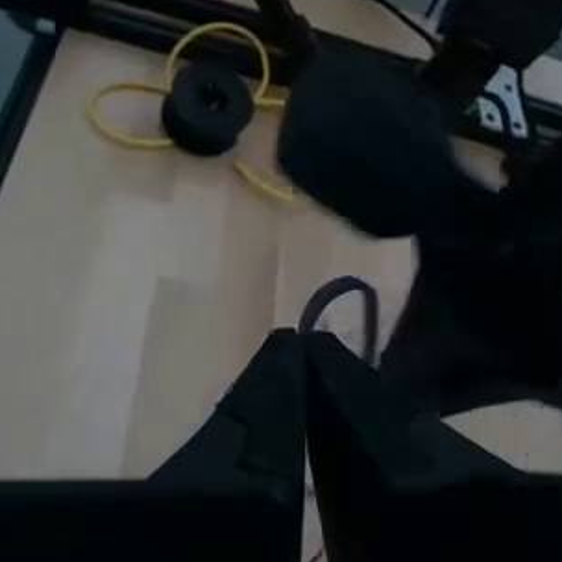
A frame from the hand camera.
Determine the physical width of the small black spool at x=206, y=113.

0.06 m

